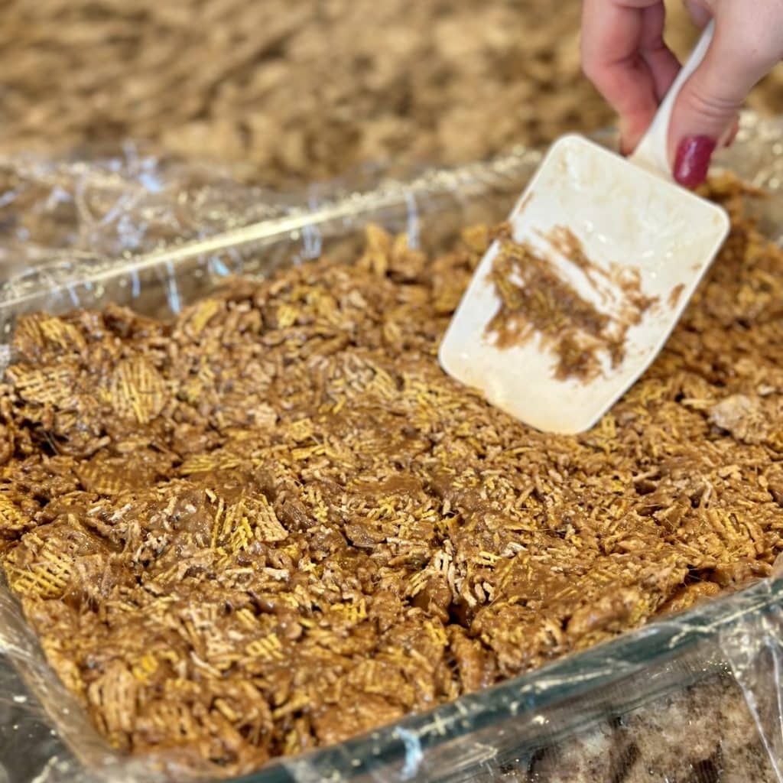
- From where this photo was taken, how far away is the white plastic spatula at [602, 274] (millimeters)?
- 414 mm.
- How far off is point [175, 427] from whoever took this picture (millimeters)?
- 397 mm.
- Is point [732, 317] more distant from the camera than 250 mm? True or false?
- True.
